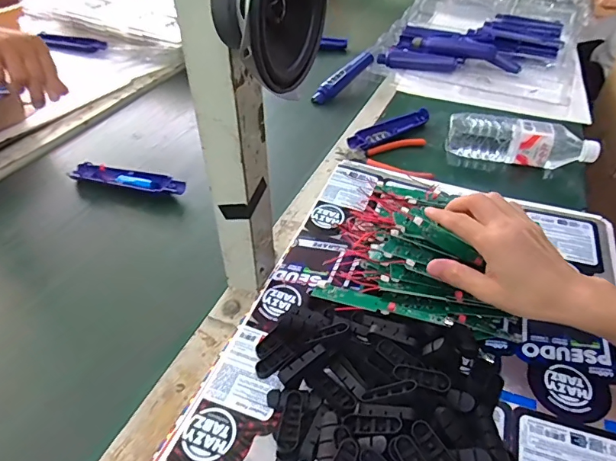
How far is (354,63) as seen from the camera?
2.798 ft

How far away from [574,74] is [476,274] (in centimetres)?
73.5

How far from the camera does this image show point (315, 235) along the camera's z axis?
534 millimetres

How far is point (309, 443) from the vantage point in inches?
13.62

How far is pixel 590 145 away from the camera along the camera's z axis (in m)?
0.623

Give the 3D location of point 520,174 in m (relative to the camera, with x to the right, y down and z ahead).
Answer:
(0.329, -0.088, 0.647)

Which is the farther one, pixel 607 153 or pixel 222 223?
pixel 607 153

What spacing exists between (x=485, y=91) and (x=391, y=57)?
0.225 meters

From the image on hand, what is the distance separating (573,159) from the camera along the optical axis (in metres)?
0.635

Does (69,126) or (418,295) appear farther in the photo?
(69,126)

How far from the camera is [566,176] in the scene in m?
0.641

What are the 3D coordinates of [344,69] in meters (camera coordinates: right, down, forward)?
(0.073, -0.318, 0.847)

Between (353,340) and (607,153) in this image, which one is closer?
(353,340)

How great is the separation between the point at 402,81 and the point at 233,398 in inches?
27.58

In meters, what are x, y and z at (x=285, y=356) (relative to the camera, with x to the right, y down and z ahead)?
(-0.020, 0.118, 0.409)

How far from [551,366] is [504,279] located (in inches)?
4.30

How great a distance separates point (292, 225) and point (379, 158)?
205 mm

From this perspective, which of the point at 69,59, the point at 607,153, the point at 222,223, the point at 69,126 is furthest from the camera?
the point at 69,59

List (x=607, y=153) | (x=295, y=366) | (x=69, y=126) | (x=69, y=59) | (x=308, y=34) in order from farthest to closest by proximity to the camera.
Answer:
(x=69, y=59) > (x=607, y=153) > (x=69, y=126) > (x=295, y=366) > (x=308, y=34)

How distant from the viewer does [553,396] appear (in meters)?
0.380

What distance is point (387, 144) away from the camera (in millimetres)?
691

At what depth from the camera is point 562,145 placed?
0.626 meters

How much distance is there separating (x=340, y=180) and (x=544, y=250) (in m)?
0.302
